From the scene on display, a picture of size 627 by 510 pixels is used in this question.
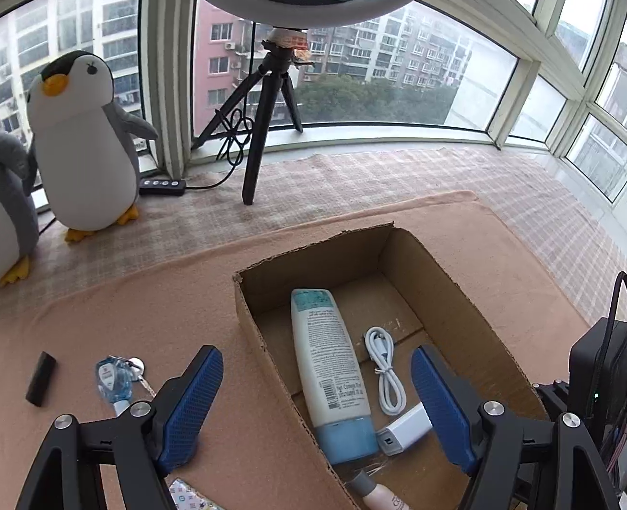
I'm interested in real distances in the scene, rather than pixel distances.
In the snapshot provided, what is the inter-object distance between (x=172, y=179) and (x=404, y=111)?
486 mm

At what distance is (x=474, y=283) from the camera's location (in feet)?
1.074

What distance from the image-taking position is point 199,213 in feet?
1.088

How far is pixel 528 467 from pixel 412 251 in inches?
8.24

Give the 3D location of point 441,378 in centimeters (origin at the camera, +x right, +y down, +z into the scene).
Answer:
(4.2, 4.0, 8.4)

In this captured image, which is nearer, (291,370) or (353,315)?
(291,370)

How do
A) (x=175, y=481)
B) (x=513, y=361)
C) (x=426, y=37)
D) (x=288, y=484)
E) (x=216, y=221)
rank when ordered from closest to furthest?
(x=175, y=481) → (x=288, y=484) → (x=513, y=361) → (x=216, y=221) → (x=426, y=37)

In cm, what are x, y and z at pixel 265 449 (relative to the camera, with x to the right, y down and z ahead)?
(-3.6, 14.1, 18.0)

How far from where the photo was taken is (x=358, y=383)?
0.195 meters

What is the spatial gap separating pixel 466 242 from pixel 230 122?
0.354m

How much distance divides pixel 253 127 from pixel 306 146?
0.537 ft

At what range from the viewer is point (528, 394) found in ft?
0.577

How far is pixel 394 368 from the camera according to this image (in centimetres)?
23.6

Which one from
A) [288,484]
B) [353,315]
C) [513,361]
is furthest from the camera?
[353,315]

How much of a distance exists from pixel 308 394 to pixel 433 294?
145mm

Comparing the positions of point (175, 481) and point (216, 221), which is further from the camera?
point (216, 221)

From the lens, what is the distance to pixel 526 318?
0.998ft

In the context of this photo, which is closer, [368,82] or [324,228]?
[324,228]

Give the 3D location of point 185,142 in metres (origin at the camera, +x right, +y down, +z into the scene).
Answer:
(-0.175, -0.156, 0.359)

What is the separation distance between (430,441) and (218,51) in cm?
50.7

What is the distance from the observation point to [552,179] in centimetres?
74.0

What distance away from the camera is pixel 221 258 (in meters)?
0.291

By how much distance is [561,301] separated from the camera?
1.112 ft
